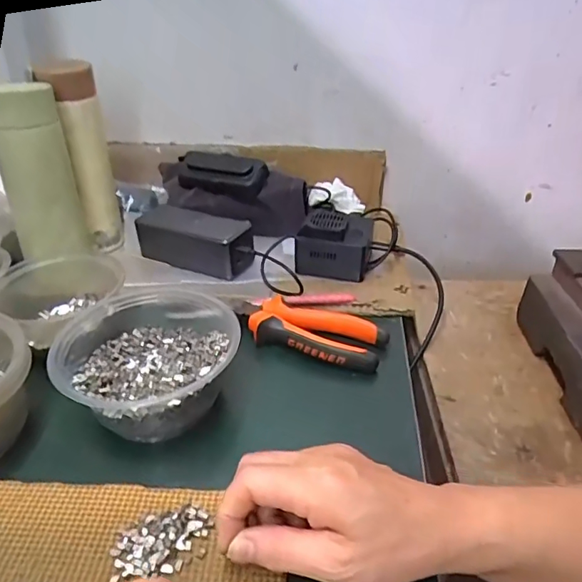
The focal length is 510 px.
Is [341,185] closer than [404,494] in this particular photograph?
No

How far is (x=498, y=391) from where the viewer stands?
17.37 inches

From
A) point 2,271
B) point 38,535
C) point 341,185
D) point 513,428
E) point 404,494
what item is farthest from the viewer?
point 341,185

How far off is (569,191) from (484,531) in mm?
539

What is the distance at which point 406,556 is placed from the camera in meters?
0.26

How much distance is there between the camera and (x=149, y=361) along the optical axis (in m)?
0.42

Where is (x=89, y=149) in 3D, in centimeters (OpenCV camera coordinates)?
(-21.6, -15.2, 54.7)

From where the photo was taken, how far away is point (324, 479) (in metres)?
0.27

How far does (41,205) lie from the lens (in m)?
0.50

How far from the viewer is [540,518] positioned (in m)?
0.27

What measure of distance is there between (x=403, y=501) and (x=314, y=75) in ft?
1.65

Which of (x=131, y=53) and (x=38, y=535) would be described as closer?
(x=38, y=535)

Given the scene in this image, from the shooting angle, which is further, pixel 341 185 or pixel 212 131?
pixel 212 131

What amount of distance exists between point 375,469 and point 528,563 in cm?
9.3

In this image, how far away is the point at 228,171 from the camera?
1.964 feet

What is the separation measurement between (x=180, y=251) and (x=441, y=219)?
349 mm

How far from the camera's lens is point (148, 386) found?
1.229 feet

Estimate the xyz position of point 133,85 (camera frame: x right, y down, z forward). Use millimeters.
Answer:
(-250, -327, 810)

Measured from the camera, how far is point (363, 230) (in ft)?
1.77

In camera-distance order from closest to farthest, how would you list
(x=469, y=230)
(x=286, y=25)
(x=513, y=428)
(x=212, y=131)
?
(x=513, y=428) < (x=286, y=25) < (x=469, y=230) < (x=212, y=131)

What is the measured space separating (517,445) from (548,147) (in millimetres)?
386

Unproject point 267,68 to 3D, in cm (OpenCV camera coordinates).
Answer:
(-3.1, -28.8, 65.9)

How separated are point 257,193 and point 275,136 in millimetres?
215
